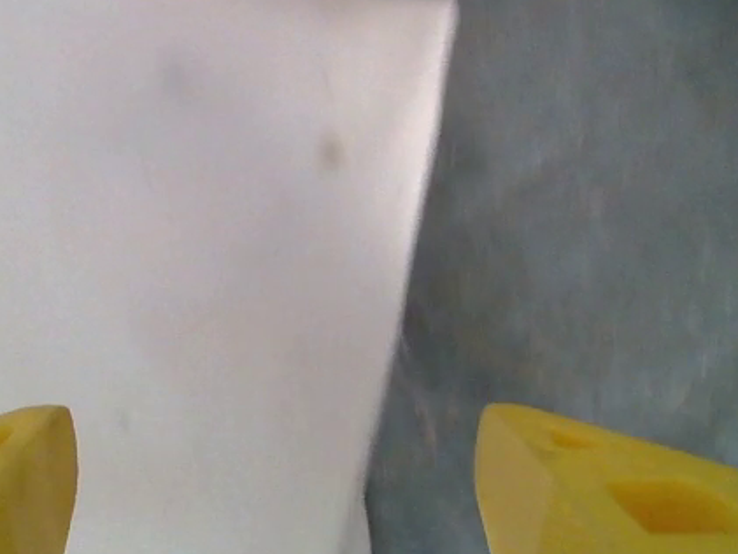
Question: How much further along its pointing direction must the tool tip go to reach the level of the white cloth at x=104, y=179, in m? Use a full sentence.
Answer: Ignoring sideways offset, the white cloth at x=104, y=179 is ahead of the fingertips along the gripper's axis by 0.109 meters.

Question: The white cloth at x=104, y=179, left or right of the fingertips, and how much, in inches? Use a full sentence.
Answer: The off-center distance of the white cloth at x=104, y=179 from the gripper centerline is 1.9 inches to the left.

